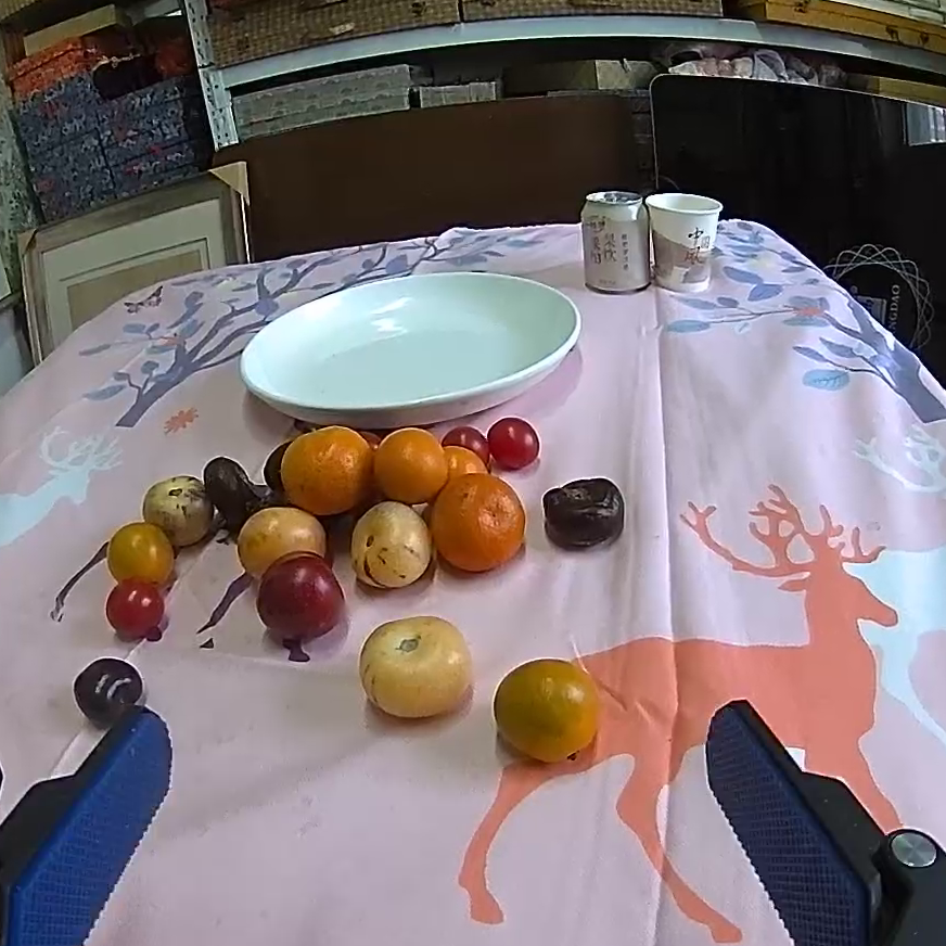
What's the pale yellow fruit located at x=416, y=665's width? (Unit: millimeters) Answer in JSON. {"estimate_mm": 42}
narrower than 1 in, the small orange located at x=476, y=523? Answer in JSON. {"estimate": false}
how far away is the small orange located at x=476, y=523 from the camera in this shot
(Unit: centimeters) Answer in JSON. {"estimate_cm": 30.6}
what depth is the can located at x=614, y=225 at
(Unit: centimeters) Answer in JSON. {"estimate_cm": 55.3}
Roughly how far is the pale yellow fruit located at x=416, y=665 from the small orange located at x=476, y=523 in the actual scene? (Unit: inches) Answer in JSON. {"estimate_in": 3.3}
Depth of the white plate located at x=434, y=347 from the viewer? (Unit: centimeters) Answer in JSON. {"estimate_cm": 52.4}
